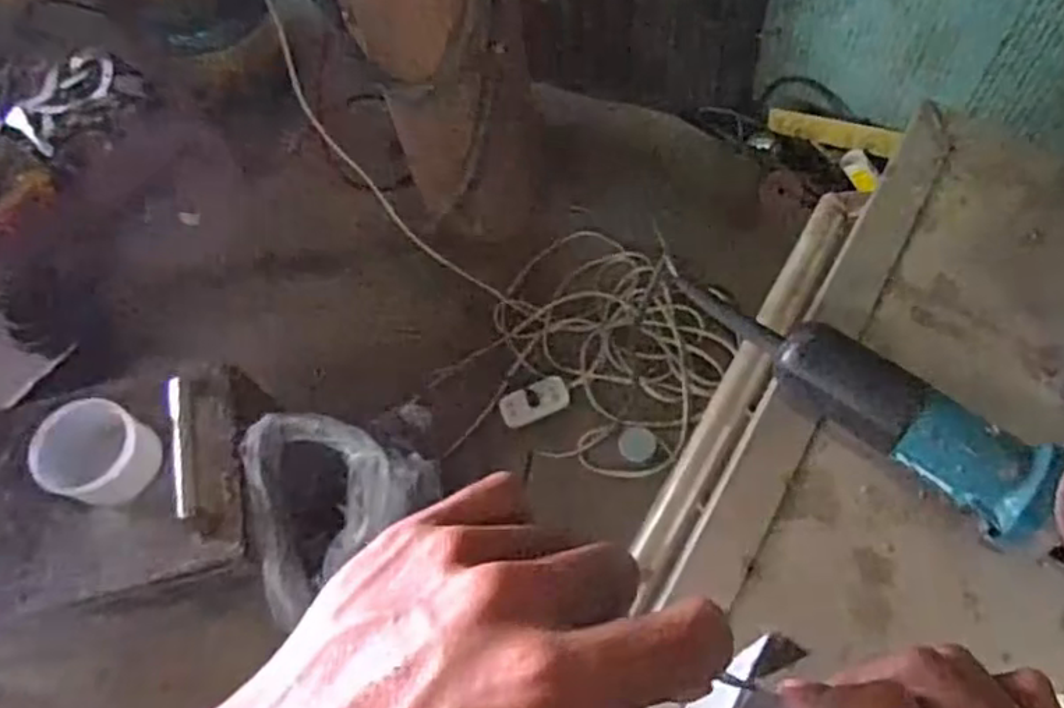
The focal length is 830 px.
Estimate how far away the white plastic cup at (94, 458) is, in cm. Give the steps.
Edges: (26, 455), (163, 456)
Physical size ≈ 17.2 cm
Size in pixels = sqrt((163 - 26)^2 + (456 - 455)^2) = 137 px
Depth = focal length * physical size / size in pixels = 830 * 17.2 / 137 = 104.2 cm
